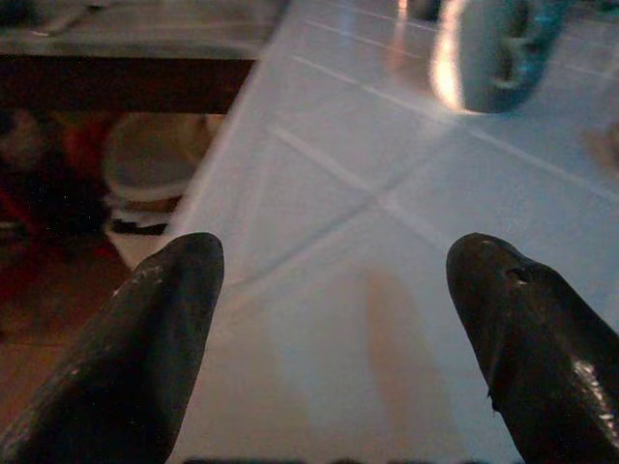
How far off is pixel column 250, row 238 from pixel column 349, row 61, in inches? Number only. 9.2
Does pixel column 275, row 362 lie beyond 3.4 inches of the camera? Yes.
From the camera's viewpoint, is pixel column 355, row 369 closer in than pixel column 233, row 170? Yes.
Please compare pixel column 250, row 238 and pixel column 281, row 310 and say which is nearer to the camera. pixel column 281, row 310
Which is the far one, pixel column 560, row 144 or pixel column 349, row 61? pixel column 349, row 61
